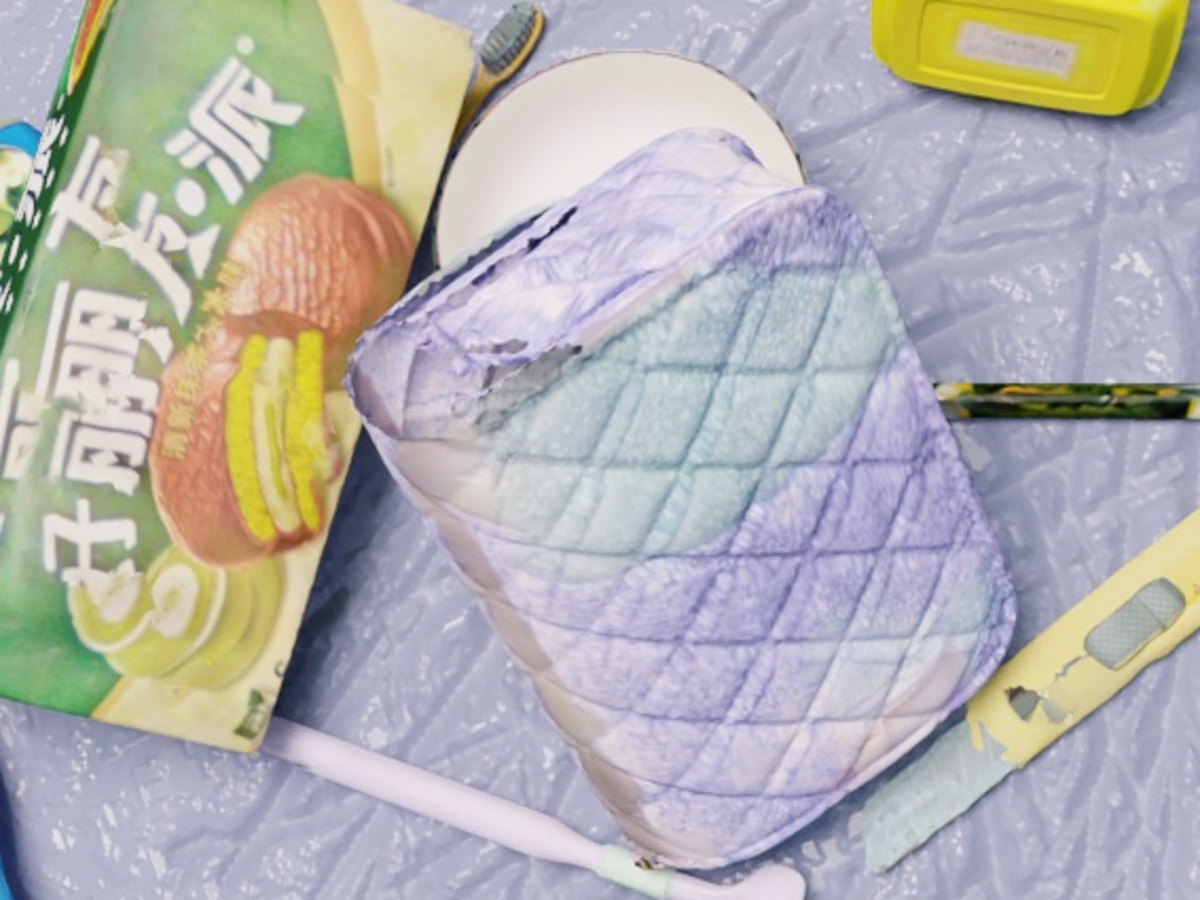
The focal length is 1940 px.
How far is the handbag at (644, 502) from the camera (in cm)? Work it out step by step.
Edges: (540, 212), (895, 764)
Physical size ≈ 18.0 cm
Size in pixels = sqrt((895 - 540)^2 + (764 - 212)^2) = 656 px
Distance from the camera = focal length * physical size / size in pixels = 1940 * 18.0 / 656 = 53.2 cm
